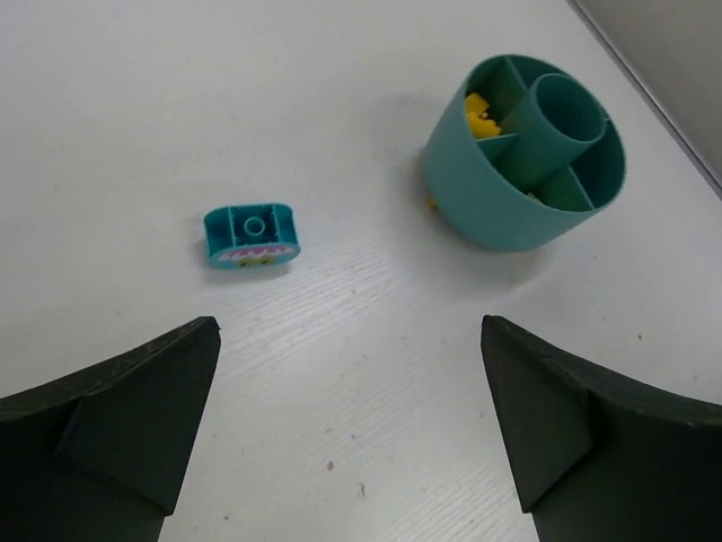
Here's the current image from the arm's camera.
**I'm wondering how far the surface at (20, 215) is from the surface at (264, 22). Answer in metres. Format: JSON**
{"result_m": 0.275}

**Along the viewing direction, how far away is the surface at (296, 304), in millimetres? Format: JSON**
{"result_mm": 329}

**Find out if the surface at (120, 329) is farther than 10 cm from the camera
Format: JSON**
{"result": true}

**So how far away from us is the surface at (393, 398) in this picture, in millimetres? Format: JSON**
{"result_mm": 325}

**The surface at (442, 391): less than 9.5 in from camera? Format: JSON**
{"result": false}

